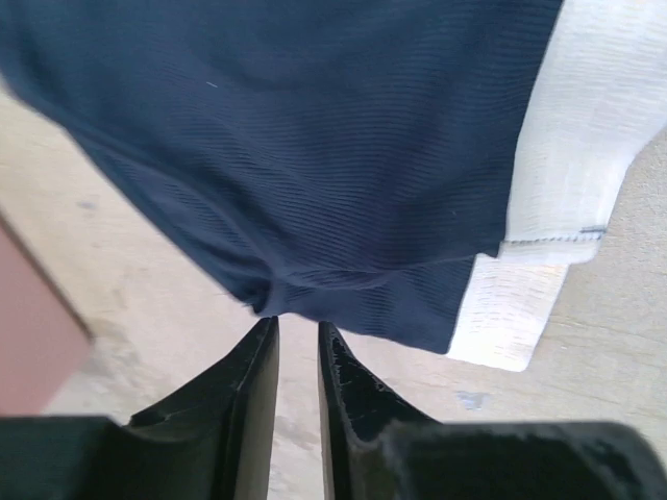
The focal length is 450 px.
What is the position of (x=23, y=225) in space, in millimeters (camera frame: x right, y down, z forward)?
(-191, -15, 268)

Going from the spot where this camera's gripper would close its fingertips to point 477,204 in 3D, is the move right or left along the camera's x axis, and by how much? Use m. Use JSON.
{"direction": "right", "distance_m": 0.063}

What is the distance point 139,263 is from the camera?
257 millimetres

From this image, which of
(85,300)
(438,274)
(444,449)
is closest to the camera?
(444,449)

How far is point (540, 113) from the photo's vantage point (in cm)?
13.4

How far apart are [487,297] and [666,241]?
0.07m

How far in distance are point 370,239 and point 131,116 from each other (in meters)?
0.12

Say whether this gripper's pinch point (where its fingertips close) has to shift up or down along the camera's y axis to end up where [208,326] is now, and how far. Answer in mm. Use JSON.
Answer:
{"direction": "down", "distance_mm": 22}

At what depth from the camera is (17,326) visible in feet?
0.87

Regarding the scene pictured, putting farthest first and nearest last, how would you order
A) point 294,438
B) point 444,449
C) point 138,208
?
point 294,438 → point 138,208 → point 444,449

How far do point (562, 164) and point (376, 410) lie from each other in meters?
0.11

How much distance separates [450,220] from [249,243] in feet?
0.30

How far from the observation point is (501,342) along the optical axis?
206 mm

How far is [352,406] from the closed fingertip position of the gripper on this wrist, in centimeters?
7.3

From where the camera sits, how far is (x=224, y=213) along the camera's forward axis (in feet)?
0.67

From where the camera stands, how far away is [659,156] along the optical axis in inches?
5.87

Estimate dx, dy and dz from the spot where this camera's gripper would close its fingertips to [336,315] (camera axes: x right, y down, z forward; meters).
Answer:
(0.013, 0.007, 0.074)

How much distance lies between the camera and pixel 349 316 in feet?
0.72

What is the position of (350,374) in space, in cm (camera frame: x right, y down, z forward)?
(0.4, 2.6, 9.5)

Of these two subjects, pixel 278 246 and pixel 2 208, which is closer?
pixel 278 246

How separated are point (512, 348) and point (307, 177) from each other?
12.0 centimetres

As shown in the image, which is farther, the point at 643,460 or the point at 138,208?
the point at 138,208

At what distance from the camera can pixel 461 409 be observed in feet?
0.83

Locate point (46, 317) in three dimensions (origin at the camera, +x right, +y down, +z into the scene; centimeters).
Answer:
(-18.5, 4.3, 28.2)

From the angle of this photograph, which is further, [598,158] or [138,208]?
[138,208]

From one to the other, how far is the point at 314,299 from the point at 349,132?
87 millimetres

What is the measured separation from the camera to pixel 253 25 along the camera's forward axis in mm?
152
